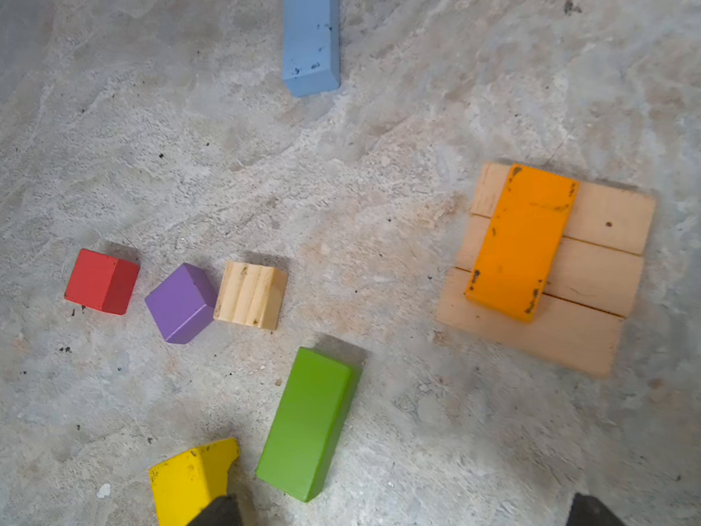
Would a hand coming straight in from the left edge of the frame pass the red cube located at (101, 281)'s horizontal position before reaching the tower's? -> yes
From the camera's view, to catch the striped cube located at (251, 295) before it topples sideways into the tower, put the support on its left or right side? -> right
If you cropped rows off the bottom of the photo one at a time, which of the red cube located at (101, 281) or the yellow bar located at (185, 486) would disappear first? -> the yellow bar
Which edge of the photo, left or right, is the red cube located at (101, 281) farther from? -> right
Suppose the purple cube located at (180, 302) stays put and the green bar located at (307, 424) gets nudged away from it. Seen from the camera, does the green bar located at (307, 424) slide right or left? -> right
If the items were listed from top to bottom as they appear in the image, would the green bar located at (307, 424) come before the red cube located at (101, 281)? -> no
